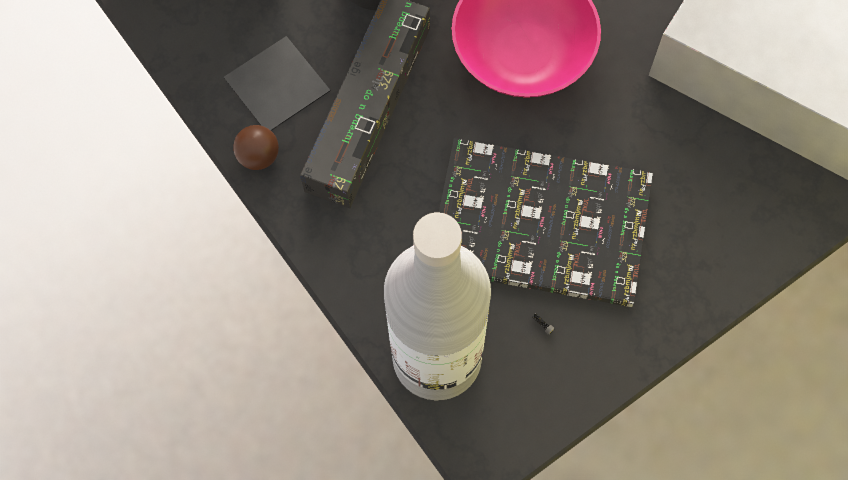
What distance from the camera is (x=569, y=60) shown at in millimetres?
1124

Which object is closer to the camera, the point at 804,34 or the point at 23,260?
the point at 804,34

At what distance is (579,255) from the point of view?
1058 mm

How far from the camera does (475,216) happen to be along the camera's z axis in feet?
3.52

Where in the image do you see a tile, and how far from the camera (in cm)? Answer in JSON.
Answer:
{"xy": [277, 84], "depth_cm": 112.8}

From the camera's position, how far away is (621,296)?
3.429 ft

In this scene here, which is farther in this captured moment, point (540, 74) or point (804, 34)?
point (540, 74)

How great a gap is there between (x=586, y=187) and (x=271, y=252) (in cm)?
73.4

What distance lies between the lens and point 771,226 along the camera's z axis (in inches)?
42.44

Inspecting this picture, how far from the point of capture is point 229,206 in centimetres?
174.2

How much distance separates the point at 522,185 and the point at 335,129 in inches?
6.76

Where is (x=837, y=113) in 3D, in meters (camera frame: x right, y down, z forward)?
(0.347, -0.106, 1.029)

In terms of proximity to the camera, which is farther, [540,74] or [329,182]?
[540,74]

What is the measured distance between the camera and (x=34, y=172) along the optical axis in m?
1.76

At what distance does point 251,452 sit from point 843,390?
79.6cm

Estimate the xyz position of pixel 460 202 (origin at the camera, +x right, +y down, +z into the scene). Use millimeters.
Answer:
(32, -33, 1076)

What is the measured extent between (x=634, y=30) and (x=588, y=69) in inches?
2.38

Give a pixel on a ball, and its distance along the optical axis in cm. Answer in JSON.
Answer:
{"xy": [256, 147], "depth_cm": 106.7}

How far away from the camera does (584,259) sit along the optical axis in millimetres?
1057
